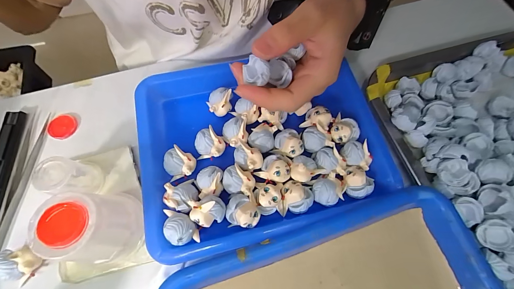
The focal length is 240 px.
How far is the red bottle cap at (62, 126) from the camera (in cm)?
24.3
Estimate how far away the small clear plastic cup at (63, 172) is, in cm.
19.9
